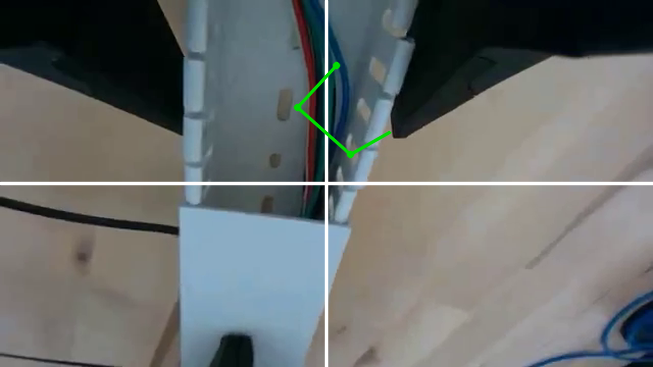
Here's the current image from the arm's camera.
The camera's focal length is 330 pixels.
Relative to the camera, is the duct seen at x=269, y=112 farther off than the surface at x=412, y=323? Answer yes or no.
no
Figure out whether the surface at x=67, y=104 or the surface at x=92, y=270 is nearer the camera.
the surface at x=67, y=104
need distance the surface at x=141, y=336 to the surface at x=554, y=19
250 millimeters
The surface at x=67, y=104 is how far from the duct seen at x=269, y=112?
77 millimeters
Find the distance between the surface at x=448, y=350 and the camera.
244 millimeters
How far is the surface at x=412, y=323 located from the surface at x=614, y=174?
144 millimeters
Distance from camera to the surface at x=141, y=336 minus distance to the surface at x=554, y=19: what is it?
167 millimeters
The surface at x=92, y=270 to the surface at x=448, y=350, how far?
240 millimeters
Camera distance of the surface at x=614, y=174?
163 millimeters
